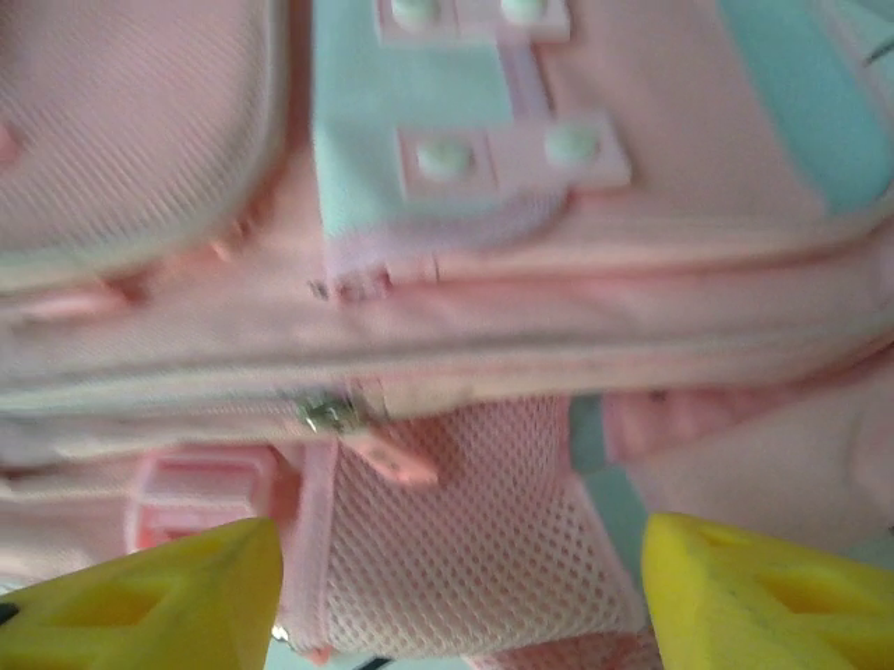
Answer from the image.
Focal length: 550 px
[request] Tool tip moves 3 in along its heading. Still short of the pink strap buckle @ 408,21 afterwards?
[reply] Yes
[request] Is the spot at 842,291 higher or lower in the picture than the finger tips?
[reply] In the picture, the spot at 842,291 appears higher than the finger tips.
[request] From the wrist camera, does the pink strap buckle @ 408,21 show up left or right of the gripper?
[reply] The answer is left.
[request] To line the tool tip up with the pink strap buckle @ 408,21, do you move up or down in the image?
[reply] I'd say up.
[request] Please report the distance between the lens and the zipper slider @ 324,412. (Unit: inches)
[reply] I'd estimate 5.3 in.
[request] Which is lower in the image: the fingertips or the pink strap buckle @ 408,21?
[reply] In the image, the fingertips appear lower than the pink strap buckle @ 408,21.
